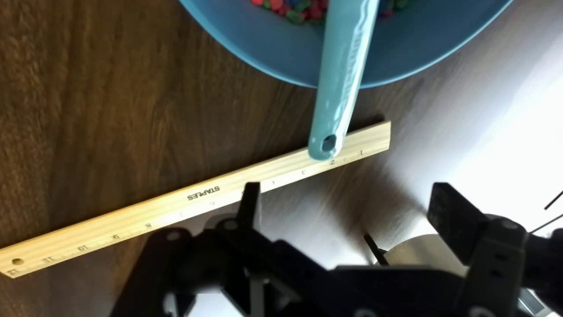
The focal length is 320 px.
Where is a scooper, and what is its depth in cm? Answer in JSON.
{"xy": [344, 83], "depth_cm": 13.6}
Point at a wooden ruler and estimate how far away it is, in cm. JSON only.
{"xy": [198, 192], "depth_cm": 24.4}
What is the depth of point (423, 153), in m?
0.299
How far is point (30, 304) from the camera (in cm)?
27.1
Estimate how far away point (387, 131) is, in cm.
26.2
